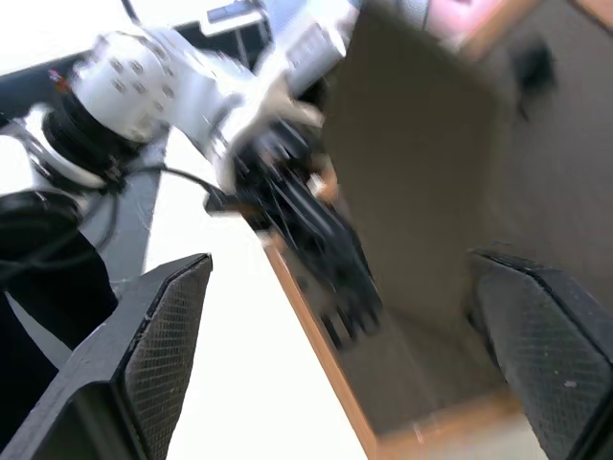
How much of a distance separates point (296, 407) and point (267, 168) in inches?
8.00

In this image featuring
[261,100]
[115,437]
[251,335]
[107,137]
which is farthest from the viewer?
[251,335]

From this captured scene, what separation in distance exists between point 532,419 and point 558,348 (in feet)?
0.07

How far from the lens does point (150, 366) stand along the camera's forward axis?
0.06 metres

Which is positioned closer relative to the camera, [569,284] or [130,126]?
[569,284]

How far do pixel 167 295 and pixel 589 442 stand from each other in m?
0.08

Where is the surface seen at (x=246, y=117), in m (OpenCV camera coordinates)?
(-0.027, -0.055, 0.183)

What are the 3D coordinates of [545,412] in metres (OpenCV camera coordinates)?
(0.046, 0.035, 0.071)

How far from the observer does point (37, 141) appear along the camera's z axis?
0.25 meters

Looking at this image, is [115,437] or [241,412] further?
[241,412]

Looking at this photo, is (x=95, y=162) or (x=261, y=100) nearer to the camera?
(x=261, y=100)

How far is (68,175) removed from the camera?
0.861 ft

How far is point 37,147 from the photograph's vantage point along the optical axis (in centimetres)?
25.3

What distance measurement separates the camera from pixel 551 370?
6.8 centimetres

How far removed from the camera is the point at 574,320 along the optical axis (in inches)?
2.51

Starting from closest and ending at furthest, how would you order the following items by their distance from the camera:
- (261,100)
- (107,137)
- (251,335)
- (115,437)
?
(115,437)
(261,100)
(107,137)
(251,335)

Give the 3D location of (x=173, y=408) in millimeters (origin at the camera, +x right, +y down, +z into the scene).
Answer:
(-25, 35, 74)

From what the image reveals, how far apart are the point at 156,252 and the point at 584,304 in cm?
48.5

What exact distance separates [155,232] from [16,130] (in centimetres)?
26.1

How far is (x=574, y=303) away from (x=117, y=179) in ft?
0.95

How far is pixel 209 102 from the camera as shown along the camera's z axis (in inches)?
8.69

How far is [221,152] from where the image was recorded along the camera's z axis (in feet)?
0.62

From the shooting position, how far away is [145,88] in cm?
22.4
